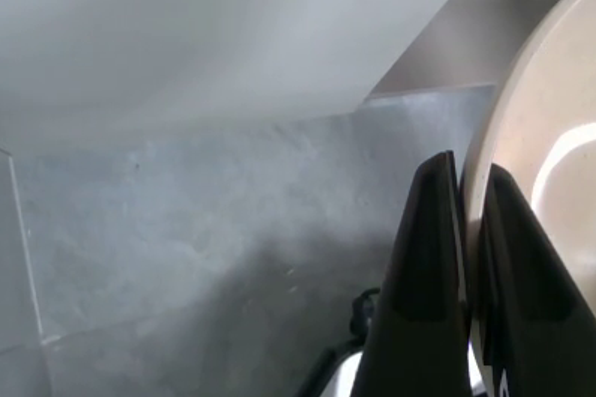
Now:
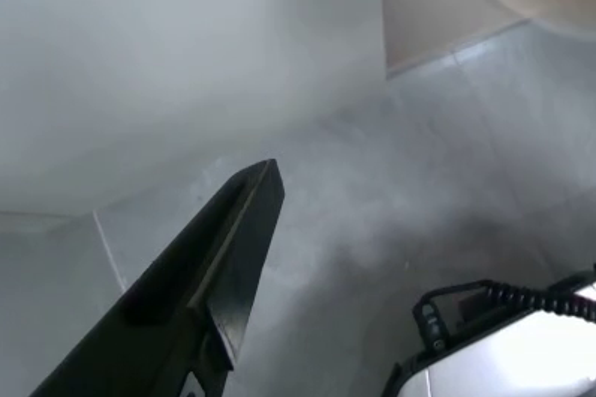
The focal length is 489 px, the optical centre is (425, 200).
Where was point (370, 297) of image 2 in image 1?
[287, 292]
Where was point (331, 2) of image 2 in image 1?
[374, 43]
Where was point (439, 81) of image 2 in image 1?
[385, 115]
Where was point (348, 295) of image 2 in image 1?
[266, 288]
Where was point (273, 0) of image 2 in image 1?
[341, 32]
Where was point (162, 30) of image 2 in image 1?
[255, 30]
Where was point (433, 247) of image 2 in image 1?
[352, 257]
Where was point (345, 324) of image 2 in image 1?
[258, 314]
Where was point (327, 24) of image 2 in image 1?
[357, 56]
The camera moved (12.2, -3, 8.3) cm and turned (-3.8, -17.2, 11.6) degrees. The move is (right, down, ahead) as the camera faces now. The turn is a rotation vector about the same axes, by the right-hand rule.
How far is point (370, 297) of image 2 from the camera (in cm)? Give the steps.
Same point in image 1: (287, 292)
Lens distortion: small
Corrected for the turn = (287, 292) rotated by (3.8, 17.2, -11.6) degrees = (454, 267)
Disparity in x = 454 - 370 = 84 px
Pixels from centre = 454 - 425 = 29 px
Depth = (focal length · move right - pixels from centre · move ahead) / disparity = (489 · 12.2 - 29 · 8.3) / 84 = (5965.8 - 240.7) / 84 = 5725.1 / 84 = 68.2 cm
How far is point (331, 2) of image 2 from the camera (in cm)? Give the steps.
Same point in image 1: (374, 43)
Lens distortion: small
Corrected for the turn = (374, 43) rotated by (3.8, 17.2, -11.6) degrees = (487, 5)
Disparity in x = 487 - 331 = 156 px
Pixels from centre = 487 - 425 = 62 px
Depth = (focal length · move right - pixels from centre · move ahead) / disparity = (489 · 12.2 - 62 · 8.3) / 156 = (5965.8 - 514.6) / 156 = 5451.2 / 156 = 34.9 cm
